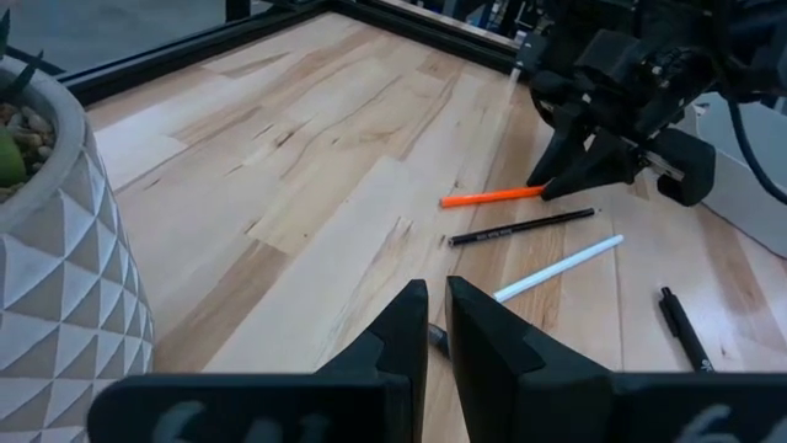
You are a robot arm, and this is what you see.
(1) If the black pen at <681, 330> were moved to the other side of the orange pencil at <458, 201>, which way would it travel in the picture, right or left?
Solution: left
(2) Would a small move of the gripper to the camera's right take it farther from the black pen at <681, 330>?
Solution: no
(3) Relative to the white pencil at <583, 256>, is a leftward gripper move in the camera view a move toward or away from it?
Solution: away from
(4) Where should a highlight box go to cover the white pencil at <583, 256>, right or left?
Solution: right
